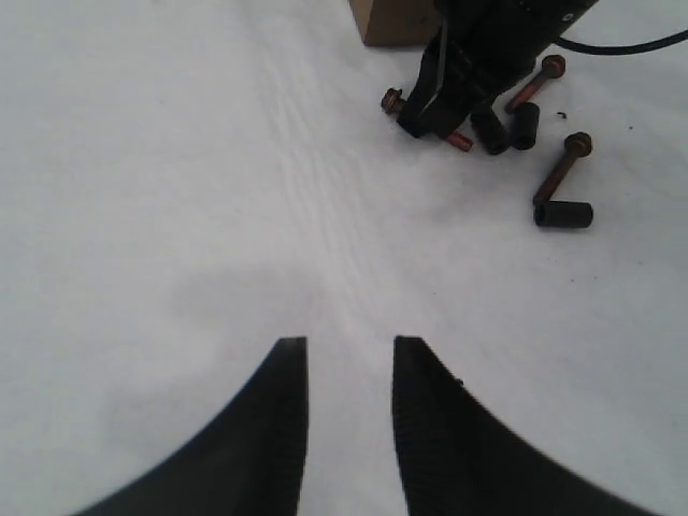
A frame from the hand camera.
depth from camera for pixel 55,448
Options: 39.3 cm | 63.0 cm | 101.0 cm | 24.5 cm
24.5 cm
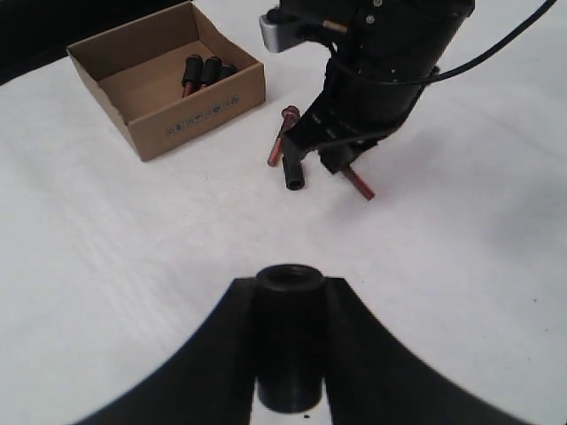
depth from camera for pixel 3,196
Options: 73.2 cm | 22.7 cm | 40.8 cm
40.8 cm
